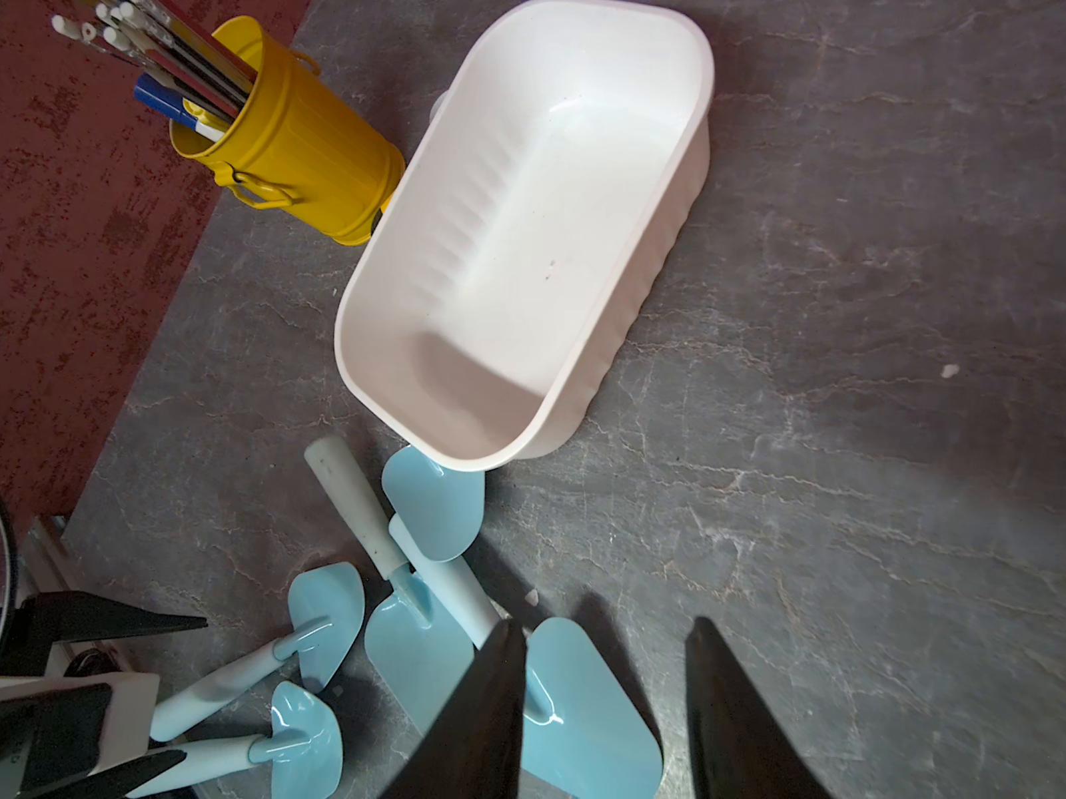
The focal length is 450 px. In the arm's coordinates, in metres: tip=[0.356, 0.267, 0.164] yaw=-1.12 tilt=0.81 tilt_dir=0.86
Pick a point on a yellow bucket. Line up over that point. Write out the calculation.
Yellow bucket: pixel (298, 151)
Where the gripper would land: (713, 574)
Error right in the image ≈ -0.245 m
Error up in the image ≈ 0.244 m
Image right, in the arm's axes = (cos(yaw), sin(yaw)) = (cos(-1.12), sin(-1.12)) = (0.436, -0.900)
Image up, in the arm's axes = (-sin(yaw), cos(yaw)) = (0.900, 0.436)
Move = error right × image right + error up × image up = -0.245 × (0.436, -0.900) + 0.244 × (0.900, 0.436) = (0.113, 0.327) m
Goal = tip + move = (0.356, 0.267) + (0.113, 0.327) = (0.469, 0.594) m
Length of the move = √(0.113² + 0.327²) = 0.346 m
Lined up before moving (within 0.02 m)? 0.346 ≥ 0.02, so no
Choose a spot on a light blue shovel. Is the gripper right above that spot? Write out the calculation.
Light blue shovel: pixel (591, 750)
Where the gripper would land: (713, 574)
Error right in the image ≈ -0.061 m
Error up in the image ≈ -0.077 m
Image right, in the arm's axes = (cos(yaw), sin(yaw)) = (cos(-1.12), sin(-1.12)) = (0.436, -0.900)
Image up, in the arm's axes = (-sin(yaw), cos(yaw)) = (0.900, 0.436)
Move = error right × image right + error up × image up = -0.061 × (0.436, -0.900) + (-0.077) × (0.900, 0.436) = (-0.096, 0.021) m
Goal = tip + move = (0.356, 0.267) + (-0.096, 0.021) = (0.260, 0.288) m
Length of the move = √((-0.096)² + 0.021²) = 0.098 m
Lined up (within 0.02 m)? 0.098 ≥ 0.02, so no
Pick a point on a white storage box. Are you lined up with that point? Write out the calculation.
White storage box: pixel (551, 184)
Where the gripper would land: (713, 574)
Error right in the image ≈ -0.097 m
Error up in the image ≈ 0.237 m
Image right, in the arm's axes = (cos(yaw), sin(yaw)) = (cos(-1.12), sin(-1.12)) = (0.436, -0.900)
Image up, in the arm's axes = (-sin(yaw), cos(yaw)) = (0.900, 0.436)
Move = error right × image right + error up × image up = -0.097 × (0.436, -0.900) + 0.237 × (0.900, 0.436) = (0.171, 0.191) m
Goal = tip + move = (0.356, 0.267) + (0.171, 0.191) = (0.527, 0.458) m
Length of the move = √(0.171² + 0.191²) = 0.256 m
Lined up (within 0.02 m)? 0.256 ≥ 0.02, so no
